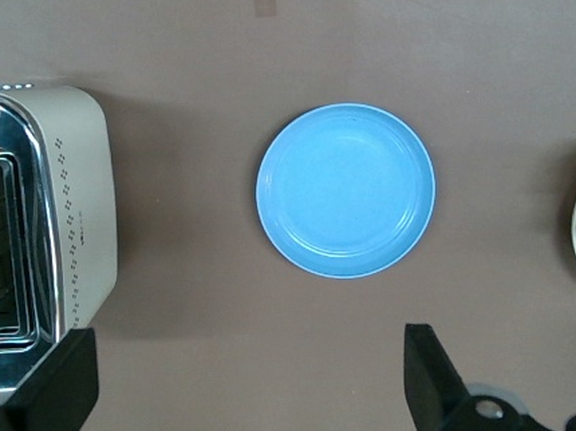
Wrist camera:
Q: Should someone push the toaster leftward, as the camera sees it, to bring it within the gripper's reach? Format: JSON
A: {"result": "no"}
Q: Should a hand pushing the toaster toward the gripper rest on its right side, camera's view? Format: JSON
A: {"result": "no"}
